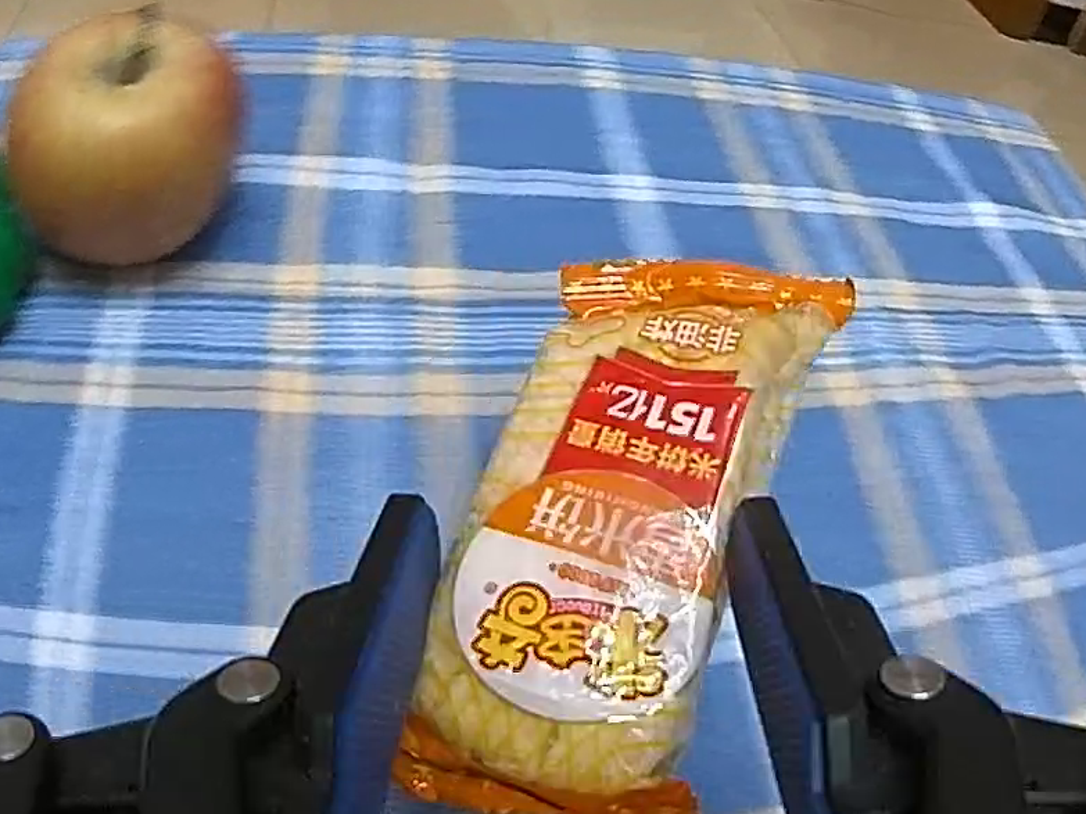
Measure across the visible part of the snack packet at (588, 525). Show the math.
Physical size ≈ 3.6 cm
Edge pixels: (477, 491), (724, 567)
Apparent size = √((724 − 477)² + (567 − 491)²) = 258 px
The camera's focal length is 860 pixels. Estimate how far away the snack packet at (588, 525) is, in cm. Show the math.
Depth = focal length × physical size / apparent size = 860 × 3.6 / 258 = 12.0 cm
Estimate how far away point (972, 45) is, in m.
1.934
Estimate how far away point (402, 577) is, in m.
0.095
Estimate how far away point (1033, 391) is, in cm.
25.3
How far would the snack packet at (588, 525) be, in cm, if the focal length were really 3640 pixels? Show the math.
Depth = focal length × physical size / apparent size = 3640 × 3.6 / 258 = 50.8 cm
